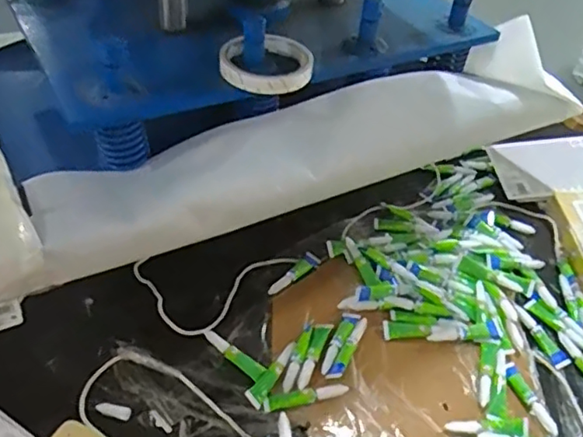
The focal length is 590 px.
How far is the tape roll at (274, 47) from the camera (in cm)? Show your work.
Edges: (219, 64), (313, 64)
Actual span ≈ 9.1 cm
Apparent span = 313 - 219 = 94 px
Distance = focal length * actual span / apparent span = 590 * 9.1 / 94 = 57.1 cm
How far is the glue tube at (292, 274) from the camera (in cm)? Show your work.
Edges: (271, 295), (314, 255)
Actual span ≈ 6.9 cm
Apparent span = sqrt((314 - 271)^2 + (295 - 255)^2) = 59 px
Distance = focal length * actual span / apparent span = 590 * 6.9 / 59 = 69.0 cm
